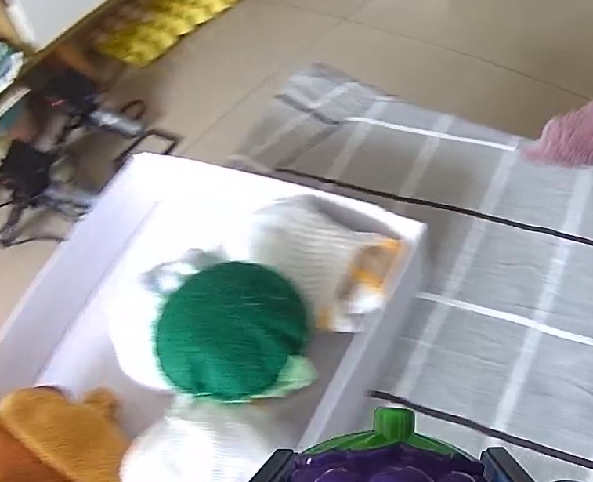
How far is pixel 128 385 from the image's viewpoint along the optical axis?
351 millimetres

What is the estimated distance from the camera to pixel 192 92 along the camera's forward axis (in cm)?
107.9

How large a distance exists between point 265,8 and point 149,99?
1.177 ft

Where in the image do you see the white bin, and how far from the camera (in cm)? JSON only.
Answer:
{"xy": [387, 295], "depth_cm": 30.8}

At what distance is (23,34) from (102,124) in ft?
0.70

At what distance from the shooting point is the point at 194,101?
1053mm

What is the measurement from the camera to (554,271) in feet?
1.05

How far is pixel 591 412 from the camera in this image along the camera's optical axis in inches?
10.16

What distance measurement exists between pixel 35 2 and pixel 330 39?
21.97 inches

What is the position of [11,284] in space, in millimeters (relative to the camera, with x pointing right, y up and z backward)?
(-450, -52, -846)

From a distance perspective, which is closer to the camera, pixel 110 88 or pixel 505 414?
pixel 505 414

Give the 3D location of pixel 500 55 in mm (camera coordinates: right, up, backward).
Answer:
(353, 346, -985)

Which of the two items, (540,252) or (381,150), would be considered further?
(381,150)

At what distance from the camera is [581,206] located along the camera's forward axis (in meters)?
0.35

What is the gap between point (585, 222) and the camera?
33.9cm

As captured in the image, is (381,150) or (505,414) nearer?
(505,414)

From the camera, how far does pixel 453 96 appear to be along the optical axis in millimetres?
928

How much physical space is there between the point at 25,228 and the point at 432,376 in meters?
0.81
